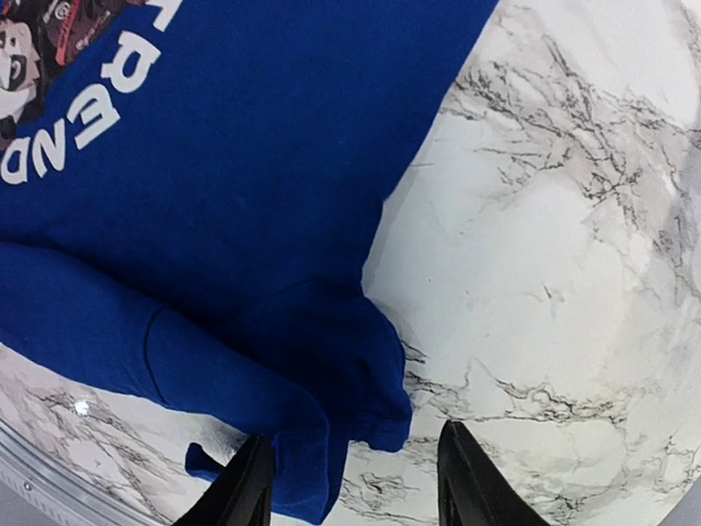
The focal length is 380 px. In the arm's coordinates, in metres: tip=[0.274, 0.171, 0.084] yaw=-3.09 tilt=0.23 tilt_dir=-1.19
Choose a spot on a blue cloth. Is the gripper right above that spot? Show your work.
Blue cloth: pixel (205, 158)
Going straight down, the gripper lands at: (356, 346)
Offset right in the picture ~ -0.064 m
Offset up in the picture ~ 0.080 m
Picture right, in the arm's axes = (cos(yaw), sin(yaw)) = (cos(-3.09), sin(-3.09)) = (-0.999, -0.052)
Picture up, in the arm's axes = (-sin(yaw), cos(yaw)) = (0.052, -0.999)
Move = offset right * picture right + offset up * picture up = -0.064 * (-0.999, -0.052) + 0.080 * (0.052, -0.999) = (0.068, -0.077) m
Target = tip + move = (0.274, 0.171) + (0.068, -0.077) = (0.342, 0.094) m
Length of the move = sqrt(0.068**2 + (-0.077)**2) = 0.103 m
Lined up (within 0.02 m)? 0.103 >= 0.02, so no
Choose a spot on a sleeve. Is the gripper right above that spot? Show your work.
Sleeve: pixel (79, 323)
Going straight down, the gripper lands at: (356, 346)
Offset right in the picture ~ -0.135 m
Offset up in the picture ~ 0.008 m
Picture right, in the arm's axes = (cos(yaw), sin(yaw)) = (cos(-3.09), sin(-3.09)) = (-0.999, -0.052)
Picture up, in the arm's axes = (-sin(yaw), cos(yaw)) = (0.052, -0.999)
Move = offset right * picture right + offset up * picture up = -0.135 * (-0.999, -0.052) + 0.008 * (0.052, -0.999) = (0.135, -0.001) m
Target = tip + move = (0.274, 0.171) + (0.135, -0.001) = (0.409, 0.170) m
Length of the move = sqrt(0.135**2 + (-0.001)**2) = 0.135 m
Lined up (within 0.02 m)? 0.135 >= 0.02, so no
